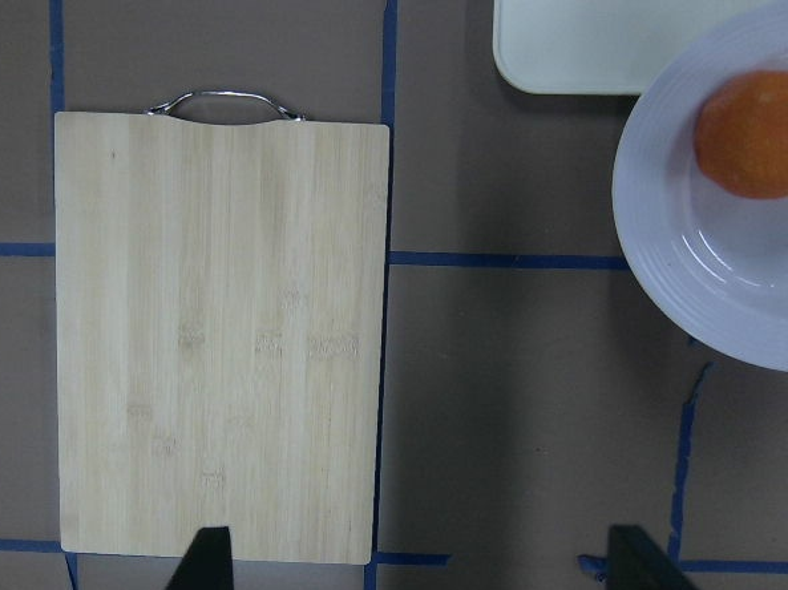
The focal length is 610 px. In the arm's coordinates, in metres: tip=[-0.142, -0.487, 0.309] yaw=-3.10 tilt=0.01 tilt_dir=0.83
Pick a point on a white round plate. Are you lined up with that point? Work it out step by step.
White round plate: pixel (706, 249)
Going straight down, the gripper lands at: (387, 350)
Error right in the image: about 0.220 m
Error up in the image: about 0.074 m
Image right, in the arm's axes = (cos(yaw), sin(yaw)) = (cos(-3.10), sin(-3.10)) = (-0.999, -0.042)
Image up, in the arm's axes = (-sin(yaw), cos(yaw)) = (0.042, -0.999)
Move = error right * image right + error up * image up = 0.220 * (-0.999, -0.042) + 0.074 * (0.042, -0.999) = (-0.217, -0.083) m
Goal = tip + move = (-0.142, -0.487) + (-0.217, -0.083) = (-0.359, -0.570) m
Length of the move = sqrt((-0.217)^2 + (-0.083)^2) = 0.232 m
Lined up (within 0.02 m)? 0.232 >= 0.02, so no
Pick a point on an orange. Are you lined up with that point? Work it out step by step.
Orange: pixel (742, 122)
Going straight down, the gripper lands at: (387, 350)
Error right in the image: about 0.210 m
Error up in the image: about 0.148 m
Image right, in the arm's axes = (cos(yaw), sin(yaw)) = (cos(-3.10), sin(-3.10)) = (-0.999, -0.042)
Image up, in the arm's axes = (-sin(yaw), cos(yaw)) = (0.042, -0.999)
Move = error right * image right + error up * image up = 0.210 * (-0.999, -0.042) + 0.148 * (0.042, -0.999) = (-0.204, -0.157) m
Goal = tip + move = (-0.142, -0.487) + (-0.204, -0.157) = (-0.346, -0.644) m
Length of the move = sqrt((-0.204)^2 + (-0.157)^2) = 0.257 m
Lined up (within 0.02 m)? 0.257 >= 0.02, so no
